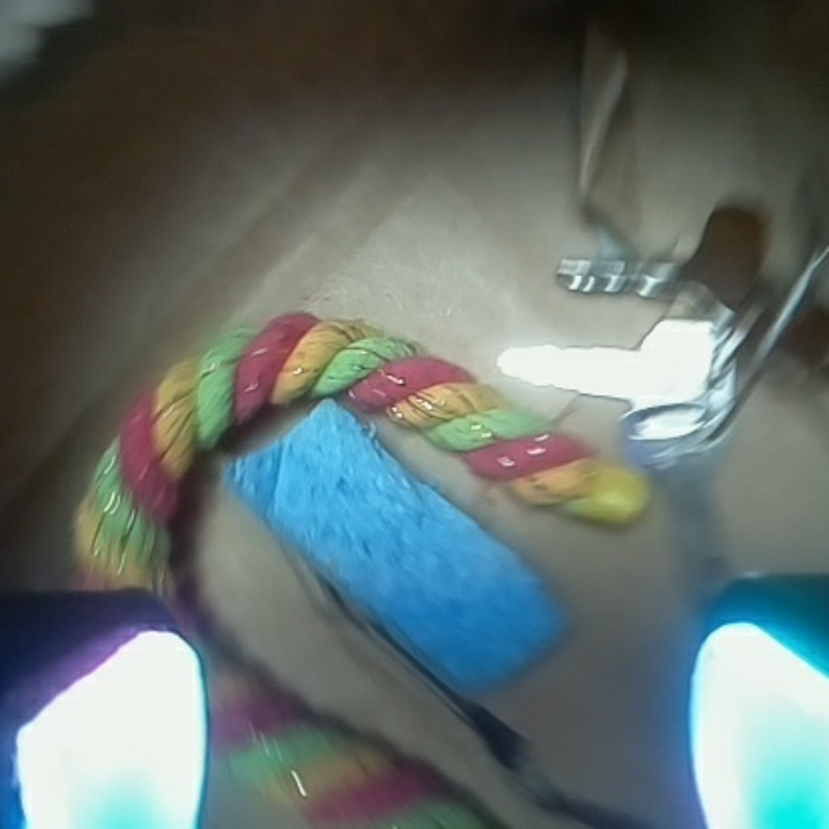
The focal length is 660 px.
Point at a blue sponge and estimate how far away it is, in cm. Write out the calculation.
Position in the image: (452, 594)
Edges: (352, 600), (441, 497)
Size in pixels = √((441 − 352)² + (600 − 497)²) = 136 px
True size ≈ 2.6 cm
Depth = focal length × true size ÷ size in pixels = 660 × 2.6 ÷ 136 = 12.6 cm
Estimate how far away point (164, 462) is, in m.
0.131
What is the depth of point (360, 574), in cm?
12.6
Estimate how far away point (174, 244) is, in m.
0.143
